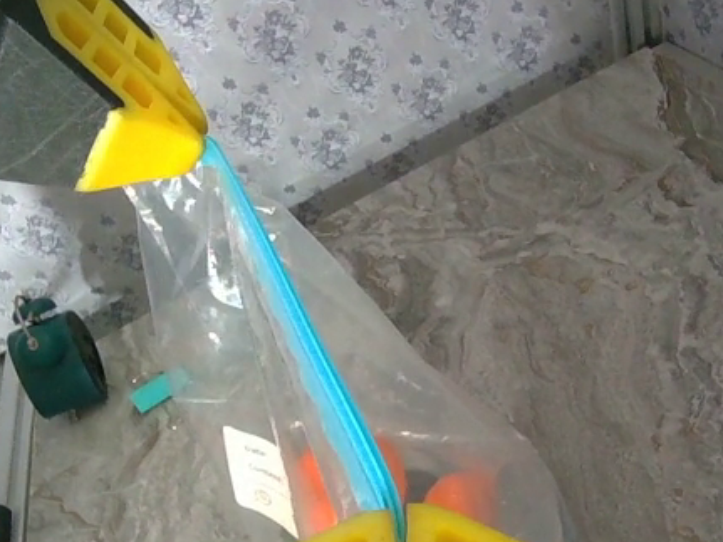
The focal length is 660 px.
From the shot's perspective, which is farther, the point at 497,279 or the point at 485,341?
the point at 497,279

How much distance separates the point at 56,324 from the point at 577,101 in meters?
0.524

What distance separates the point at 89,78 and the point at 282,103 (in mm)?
474

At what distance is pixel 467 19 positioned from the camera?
25.81 inches

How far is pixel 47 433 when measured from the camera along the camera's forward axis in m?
0.598

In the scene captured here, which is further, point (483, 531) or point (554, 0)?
point (554, 0)

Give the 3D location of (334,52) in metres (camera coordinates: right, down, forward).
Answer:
(-0.025, -0.208, 0.635)

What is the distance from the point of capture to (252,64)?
2.028ft

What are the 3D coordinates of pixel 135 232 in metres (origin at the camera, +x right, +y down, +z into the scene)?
(-0.231, -0.039, 0.683)

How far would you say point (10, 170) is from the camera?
0.204m

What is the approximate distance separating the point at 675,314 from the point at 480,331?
0.138 m

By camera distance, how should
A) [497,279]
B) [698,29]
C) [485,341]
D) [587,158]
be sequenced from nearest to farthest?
[485,341], [497,279], [587,158], [698,29]

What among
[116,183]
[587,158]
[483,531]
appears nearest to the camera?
[483,531]

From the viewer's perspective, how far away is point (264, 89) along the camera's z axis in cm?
63.5

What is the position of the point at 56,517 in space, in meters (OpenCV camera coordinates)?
(-0.243, 0.197, 0.524)

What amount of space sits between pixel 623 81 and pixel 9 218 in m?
0.607

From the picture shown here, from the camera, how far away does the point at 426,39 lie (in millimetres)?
655

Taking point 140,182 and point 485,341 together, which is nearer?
point 140,182

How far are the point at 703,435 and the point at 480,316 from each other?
181mm

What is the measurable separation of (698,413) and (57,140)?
0.372m

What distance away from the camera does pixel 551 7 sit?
674mm

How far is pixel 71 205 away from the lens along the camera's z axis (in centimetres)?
64.5

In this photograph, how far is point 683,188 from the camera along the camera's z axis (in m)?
0.514
